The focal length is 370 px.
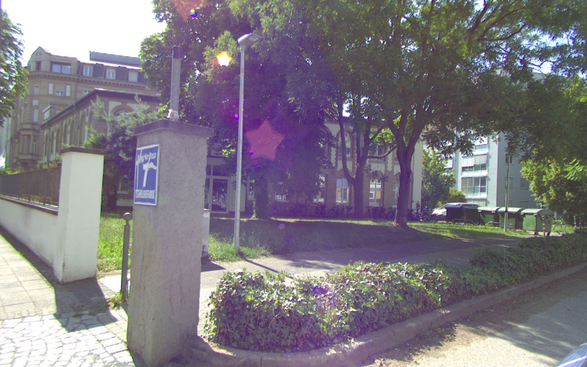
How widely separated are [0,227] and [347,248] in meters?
11.3

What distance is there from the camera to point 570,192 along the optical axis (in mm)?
35031

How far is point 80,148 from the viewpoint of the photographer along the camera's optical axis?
16.9 ft

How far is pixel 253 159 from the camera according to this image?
1409cm

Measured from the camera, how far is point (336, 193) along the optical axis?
29.3 metres

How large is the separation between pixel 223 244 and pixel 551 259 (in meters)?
6.96

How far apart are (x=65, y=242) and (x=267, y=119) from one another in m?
9.94

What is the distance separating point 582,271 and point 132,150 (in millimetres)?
17627

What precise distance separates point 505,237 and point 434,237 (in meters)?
4.12

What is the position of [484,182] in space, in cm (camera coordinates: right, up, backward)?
(2778, 19, -5620)

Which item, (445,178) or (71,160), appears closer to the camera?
(71,160)

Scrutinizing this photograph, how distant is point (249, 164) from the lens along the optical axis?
46.0ft

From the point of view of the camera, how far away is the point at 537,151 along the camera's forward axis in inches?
531

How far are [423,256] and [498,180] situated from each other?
49762mm

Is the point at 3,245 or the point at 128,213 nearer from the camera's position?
the point at 3,245

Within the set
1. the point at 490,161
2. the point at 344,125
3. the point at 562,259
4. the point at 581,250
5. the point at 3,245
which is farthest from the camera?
the point at 490,161

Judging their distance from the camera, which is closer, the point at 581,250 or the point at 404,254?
the point at 404,254

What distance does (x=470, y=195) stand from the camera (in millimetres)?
56253

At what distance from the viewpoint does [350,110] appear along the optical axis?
849 centimetres

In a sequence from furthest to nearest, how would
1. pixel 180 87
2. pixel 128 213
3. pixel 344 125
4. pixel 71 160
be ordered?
pixel 344 125, pixel 128 213, pixel 71 160, pixel 180 87

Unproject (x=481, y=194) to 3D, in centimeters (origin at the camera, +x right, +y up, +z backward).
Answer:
(2662, -155, -5465)

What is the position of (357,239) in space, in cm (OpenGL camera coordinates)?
(190, -162, -1129)

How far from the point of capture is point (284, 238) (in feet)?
33.6
